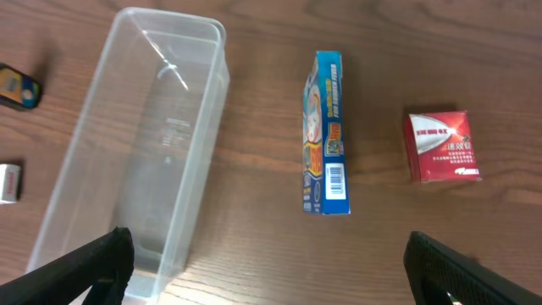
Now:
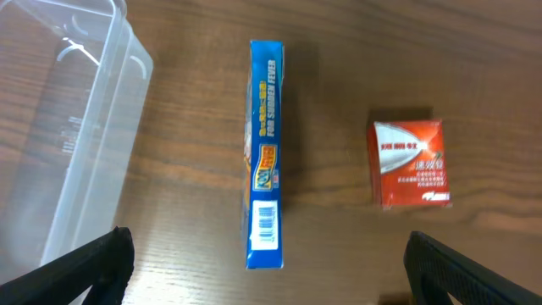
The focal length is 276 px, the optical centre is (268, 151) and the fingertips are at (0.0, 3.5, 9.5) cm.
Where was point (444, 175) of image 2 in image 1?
[472, 154]
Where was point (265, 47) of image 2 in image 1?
[327, 55]
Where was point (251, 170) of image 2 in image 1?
[321, 143]
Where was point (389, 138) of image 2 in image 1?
[423, 126]
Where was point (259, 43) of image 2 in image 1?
[323, 52]
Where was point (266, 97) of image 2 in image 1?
[331, 90]
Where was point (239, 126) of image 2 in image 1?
[298, 122]
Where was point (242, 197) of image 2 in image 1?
[304, 176]
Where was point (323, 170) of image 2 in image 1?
[368, 156]
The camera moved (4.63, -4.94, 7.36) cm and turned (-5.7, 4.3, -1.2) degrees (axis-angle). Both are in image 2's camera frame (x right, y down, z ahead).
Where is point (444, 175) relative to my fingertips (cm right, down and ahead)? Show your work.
In image 1: (472, 154)
Lens distortion: small
Corrected for the turn = (472, 154) rotated by (5.7, -4.3, 1.2) degrees = (442, 131)
Shift in y = 131 - 175 = -44 px
Pixels from centre = 131 - 151 = -20 px
Depth = (focal length · move down - pixels from centre · move ahead) / shift = (276 · (-4.94) - (-20) · 7.36) / (-44) = (-1363.44 - (-147.2)) / (-44) = -1216.24 / (-44) = 27.6 cm
Right of the camera ≈ 17.8 cm
Down from the camera ≈ 2.5 cm
Offset = (right, down, depth) - fingertips = (17.8, 2.5, 27.6) - (0.0, 3.5, 9.5) = (17.8, -1.0, 18.1) cm
Between the fingers? no
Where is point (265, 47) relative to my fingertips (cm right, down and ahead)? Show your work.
In image 1: (327, 55)
Lens distortion: small
Corrected for the turn = (327, 55) rotated by (5.7, -4.3, 1.2) degrees = (310, 26)
Shift in x = 310 - 265 = 45 px
Pixels from centre = 310 - 268 = 42 px
Depth = (focal length · move right - pixels from centre · move ahead) / shift = (276 · 4.63 - 42 · 7.36) / 45 = (1277.88 - 309.12) / 45 = 968.76 / 45 = 21.5 cm
Right of the camera = (x - centre x) · depth / focal length = (265 - 268) · 21.5 / 276 = -0.2 cm
Down from the camera = (y - centre y) · depth / focal length = (47 - 151) · 21.5 / 276 = -8.1 cm
Offset = (right, down, depth) - fingertips = (-0.2, -8.1, 21.5) - (0.0, 3.5, 9.5) = (-0.2, -11.6, 12.0) cm
Between the fingers? no
